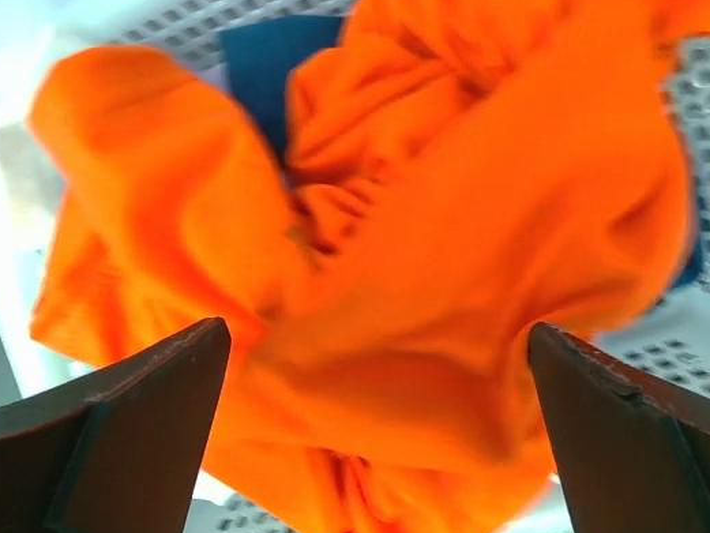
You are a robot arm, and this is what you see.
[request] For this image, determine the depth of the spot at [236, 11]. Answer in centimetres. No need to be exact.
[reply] 24
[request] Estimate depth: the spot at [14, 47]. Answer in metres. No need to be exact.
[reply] 0.25
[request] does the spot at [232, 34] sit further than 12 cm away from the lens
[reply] yes
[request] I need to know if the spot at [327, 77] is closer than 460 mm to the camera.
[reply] yes
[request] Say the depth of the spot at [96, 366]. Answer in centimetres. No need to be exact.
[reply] 24
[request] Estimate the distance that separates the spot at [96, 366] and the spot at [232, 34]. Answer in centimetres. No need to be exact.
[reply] 16
